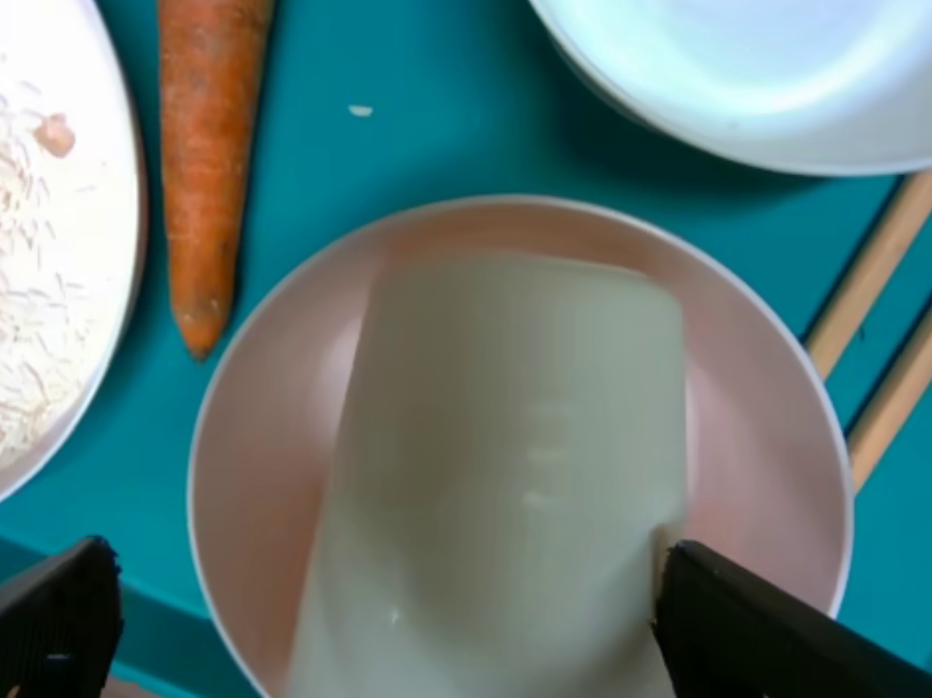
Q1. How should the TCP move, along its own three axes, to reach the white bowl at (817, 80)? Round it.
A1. right by 0.10 metres, up by 0.06 metres and forward by 0.08 metres

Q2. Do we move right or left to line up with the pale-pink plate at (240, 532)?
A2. left

